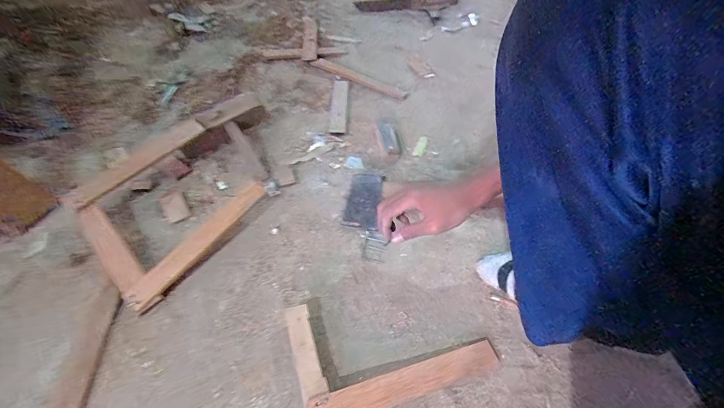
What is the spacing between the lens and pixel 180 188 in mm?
629

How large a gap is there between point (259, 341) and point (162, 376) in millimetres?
122

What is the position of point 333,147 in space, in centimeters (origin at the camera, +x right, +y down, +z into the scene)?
(-6.0, -12.2, 72.4)

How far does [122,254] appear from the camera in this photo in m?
0.519

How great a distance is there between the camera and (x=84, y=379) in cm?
41.8

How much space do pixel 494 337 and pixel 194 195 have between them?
0.555 m

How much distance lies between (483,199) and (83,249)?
60.6 centimetres

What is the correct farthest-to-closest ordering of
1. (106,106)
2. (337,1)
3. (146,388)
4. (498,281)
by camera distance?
(337,1), (106,106), (498,281), (146,388)

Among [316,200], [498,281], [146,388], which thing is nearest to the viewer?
[146,388]

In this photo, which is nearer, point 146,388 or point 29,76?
point 146,388

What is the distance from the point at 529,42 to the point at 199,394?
20.35 inches

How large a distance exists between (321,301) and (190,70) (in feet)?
2.349

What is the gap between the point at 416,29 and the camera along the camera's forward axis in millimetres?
1091

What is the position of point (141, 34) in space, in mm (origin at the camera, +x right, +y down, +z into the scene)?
(-604, -464, 923)

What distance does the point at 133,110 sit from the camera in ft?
2.449

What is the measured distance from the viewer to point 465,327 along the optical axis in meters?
0.487

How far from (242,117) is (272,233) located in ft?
0.872

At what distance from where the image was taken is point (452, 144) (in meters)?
0.748

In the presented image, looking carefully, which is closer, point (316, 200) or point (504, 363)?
point (504, 363)

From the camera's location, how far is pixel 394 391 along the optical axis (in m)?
0.403

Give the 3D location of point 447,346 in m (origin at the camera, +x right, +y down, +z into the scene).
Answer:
(0.120, 0.199, 0.470)

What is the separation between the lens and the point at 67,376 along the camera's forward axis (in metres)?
0.419
